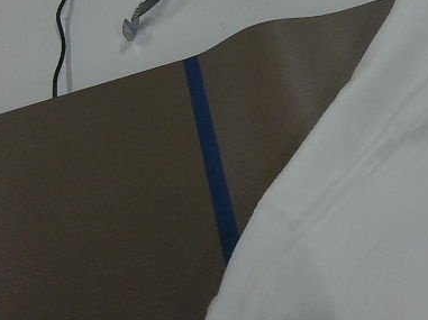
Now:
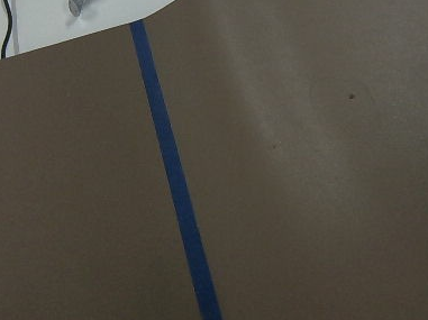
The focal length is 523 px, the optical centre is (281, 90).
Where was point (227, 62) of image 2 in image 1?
[292, 109]
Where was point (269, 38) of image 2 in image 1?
[341, 80]
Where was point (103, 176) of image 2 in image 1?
[149, 246]
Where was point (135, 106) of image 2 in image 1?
[186, 160]
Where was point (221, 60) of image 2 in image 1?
[286, 106]
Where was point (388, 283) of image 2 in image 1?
out of view
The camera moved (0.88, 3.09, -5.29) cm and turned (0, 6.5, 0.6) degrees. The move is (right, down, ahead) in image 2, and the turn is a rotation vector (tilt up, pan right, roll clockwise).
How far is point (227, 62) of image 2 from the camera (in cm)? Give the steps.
In image 1: (292, 109)
Lens distortion: small
Without the rotation = (292, 109) rotated by (0, -6.5, -0.6) degrees = (233, 109)
Disparity in y = 109 - 62 = 47 px
Pixels from centre = 109 - 90 = 19 px
Depth = (focal length · move down - pixels from centre · move ahead) / disparity = (523 · 3.09 - 19 · (-5.29)) / 47 = (1616.07 - (-100.51)) / 47 = 1716.58 / 47 = 36.5 cm
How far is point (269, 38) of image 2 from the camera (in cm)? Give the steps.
In image 1: (341, 80)
Lens distortion: small
Without the rotation = (341, 80) rotated by (0, -6.5, -0.6) degrees = (281, 80)
Disparity in y = 80 - 38 = 42 px
Pixels from centre = 80 - 90 = -10 px
Depth = (focal length · move down - pixels from centre · move ahead) / disparity = (523 · 3.09 - (-10) · (-5.29)) / 42 = (1616.07 - 52.9) / 42 = 1563.17 / 42 = 37.2 cm
